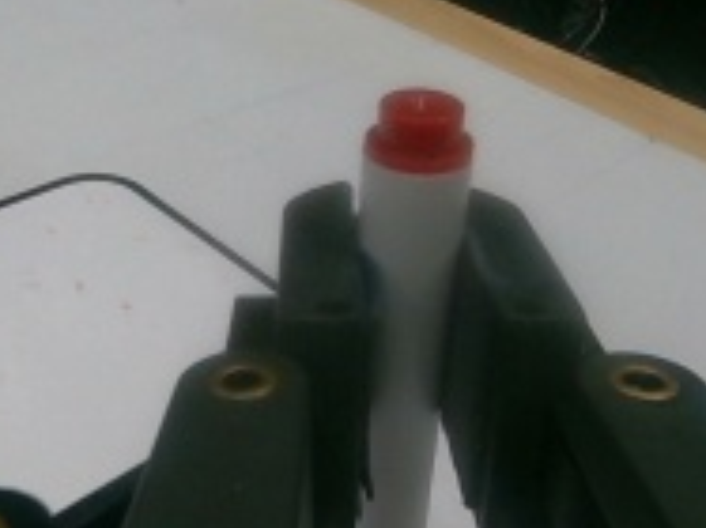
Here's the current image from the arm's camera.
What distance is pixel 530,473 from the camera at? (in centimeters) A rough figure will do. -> 8cm
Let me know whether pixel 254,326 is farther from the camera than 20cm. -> no
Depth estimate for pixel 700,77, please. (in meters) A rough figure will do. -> 1.72m
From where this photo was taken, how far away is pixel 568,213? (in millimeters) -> 304mm
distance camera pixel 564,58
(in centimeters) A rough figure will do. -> 47cm
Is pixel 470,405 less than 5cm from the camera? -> no
